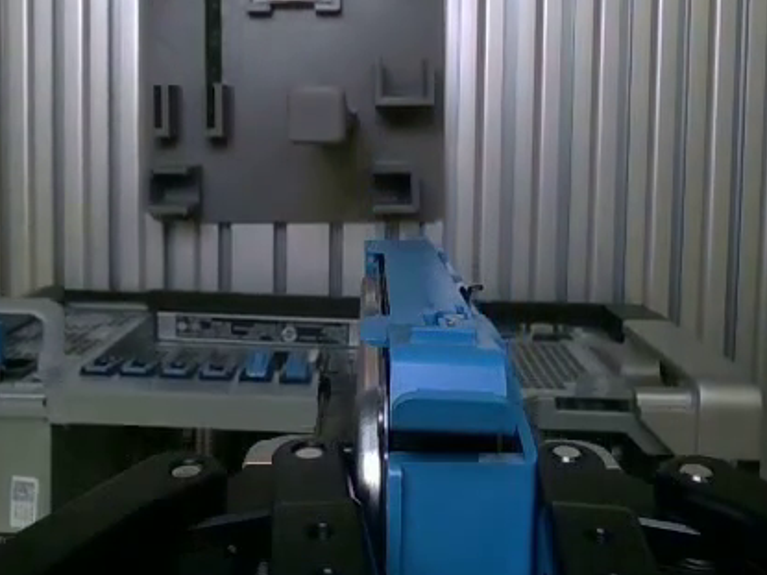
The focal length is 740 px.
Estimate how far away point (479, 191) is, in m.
0.505
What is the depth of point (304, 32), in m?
0.496
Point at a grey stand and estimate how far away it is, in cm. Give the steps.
Location: (287, 165)
Opposite edges: (141, 62), (444, 62)
Size in pixels = 444 - 141 = 303 px
Real size ~ 20.7 cm
Distance = focal length * real size / size in pixels = 740 * 20.7 / 303 = 50.6 cm
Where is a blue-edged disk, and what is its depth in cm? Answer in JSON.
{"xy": [437, 368], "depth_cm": 11.9}
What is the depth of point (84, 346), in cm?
41.0
